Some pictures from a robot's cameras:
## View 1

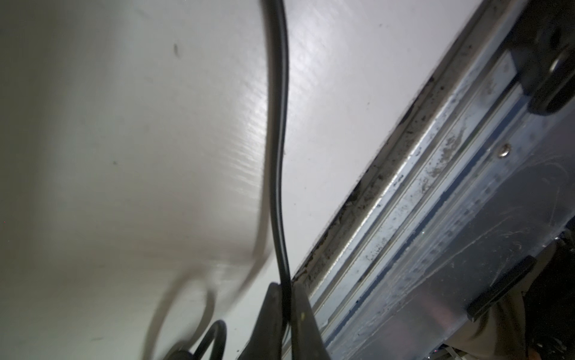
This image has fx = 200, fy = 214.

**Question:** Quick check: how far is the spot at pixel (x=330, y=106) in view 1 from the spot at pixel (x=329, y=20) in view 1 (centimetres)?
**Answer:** 2.6 cm

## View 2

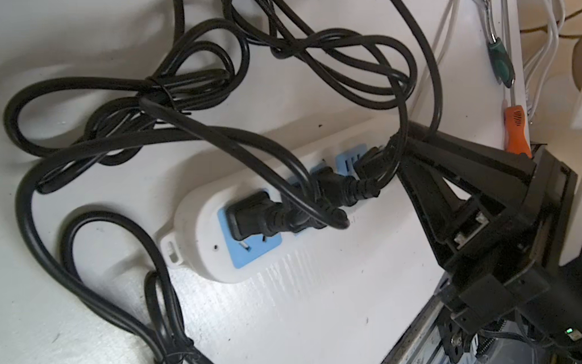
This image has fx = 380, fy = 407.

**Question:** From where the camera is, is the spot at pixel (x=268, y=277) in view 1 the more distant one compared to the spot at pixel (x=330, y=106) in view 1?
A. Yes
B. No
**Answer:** A

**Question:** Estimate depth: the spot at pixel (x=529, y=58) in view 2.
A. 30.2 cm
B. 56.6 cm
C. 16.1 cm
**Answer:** B

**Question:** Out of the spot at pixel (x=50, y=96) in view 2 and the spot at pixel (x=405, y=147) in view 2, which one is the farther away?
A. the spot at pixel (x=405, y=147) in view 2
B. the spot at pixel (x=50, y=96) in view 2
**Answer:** A

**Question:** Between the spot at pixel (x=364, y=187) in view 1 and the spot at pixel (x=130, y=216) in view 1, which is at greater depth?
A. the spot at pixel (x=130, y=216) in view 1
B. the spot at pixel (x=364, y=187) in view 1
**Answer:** B

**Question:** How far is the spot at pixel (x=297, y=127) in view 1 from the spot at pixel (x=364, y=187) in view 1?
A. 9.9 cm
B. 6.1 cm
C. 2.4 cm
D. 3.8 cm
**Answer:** B

